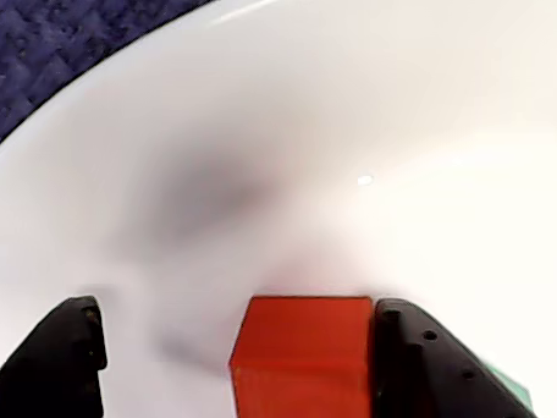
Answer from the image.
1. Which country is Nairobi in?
Nairobi is in Kenya.
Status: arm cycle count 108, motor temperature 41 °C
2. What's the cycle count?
108 cycles
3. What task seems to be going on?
The gripper seems to be picking up or placing a red block on a white plate.
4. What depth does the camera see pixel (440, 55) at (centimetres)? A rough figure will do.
9
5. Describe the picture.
Two black gripper fingers are around a red block over a shiny white plate, with part of a green object at the lower right and dark blue woven fabric in the top left corner.
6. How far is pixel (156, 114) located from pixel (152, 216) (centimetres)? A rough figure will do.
2
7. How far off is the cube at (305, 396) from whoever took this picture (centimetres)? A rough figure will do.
10
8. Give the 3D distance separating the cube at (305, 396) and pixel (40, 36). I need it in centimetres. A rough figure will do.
7
